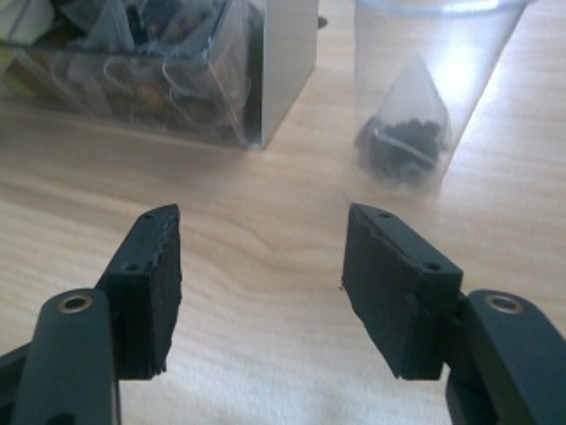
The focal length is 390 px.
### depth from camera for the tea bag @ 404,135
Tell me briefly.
Looking through the camera, the tea bag @ 404,135 is about 18.8 cm away.

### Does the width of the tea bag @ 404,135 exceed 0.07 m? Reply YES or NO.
NO

